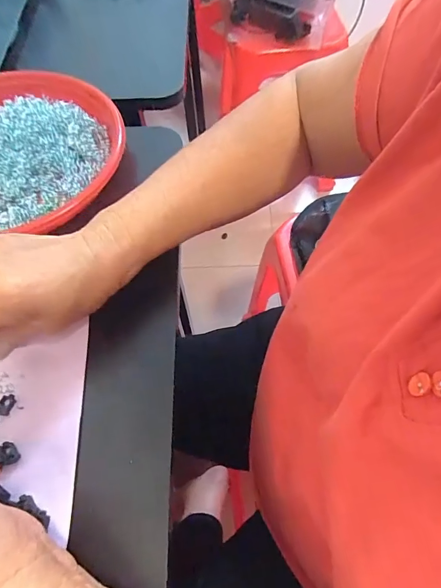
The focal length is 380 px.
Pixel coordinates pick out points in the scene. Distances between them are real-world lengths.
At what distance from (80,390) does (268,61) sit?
112.6 cm

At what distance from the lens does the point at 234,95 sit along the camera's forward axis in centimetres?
118.4

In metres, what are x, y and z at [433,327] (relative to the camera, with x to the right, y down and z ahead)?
(0.104, 0.017, 0.179)

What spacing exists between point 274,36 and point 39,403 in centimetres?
115.1

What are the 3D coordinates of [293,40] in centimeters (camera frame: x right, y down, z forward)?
(20.5, -68.1, 110.9)

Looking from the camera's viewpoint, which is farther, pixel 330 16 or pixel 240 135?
pixel 330 16

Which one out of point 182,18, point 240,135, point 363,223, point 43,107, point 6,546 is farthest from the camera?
point 182,18

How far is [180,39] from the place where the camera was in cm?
78.4

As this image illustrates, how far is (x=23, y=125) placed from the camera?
403 millimetres

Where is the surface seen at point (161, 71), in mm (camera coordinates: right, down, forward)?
(-119, -453, 846)

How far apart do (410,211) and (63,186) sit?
31.8 cm

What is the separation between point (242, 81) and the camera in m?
1.163

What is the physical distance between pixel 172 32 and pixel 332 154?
0.564 meters

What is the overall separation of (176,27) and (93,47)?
0.155 meters

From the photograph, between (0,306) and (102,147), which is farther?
(102,147)

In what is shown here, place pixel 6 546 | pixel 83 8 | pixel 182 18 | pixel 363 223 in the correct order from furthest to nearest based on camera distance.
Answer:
pixel 182 18 → pixel 83 8 → pixel 363 223 → pixel 6 546

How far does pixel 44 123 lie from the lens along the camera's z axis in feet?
1.338

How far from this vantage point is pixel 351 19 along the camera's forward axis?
1.127 meters

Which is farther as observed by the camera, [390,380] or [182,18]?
[182,18]

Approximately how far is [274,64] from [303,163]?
0.951 meters

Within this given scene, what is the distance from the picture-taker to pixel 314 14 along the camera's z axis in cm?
107.2

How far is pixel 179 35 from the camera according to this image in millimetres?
769

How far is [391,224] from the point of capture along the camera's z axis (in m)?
0.218
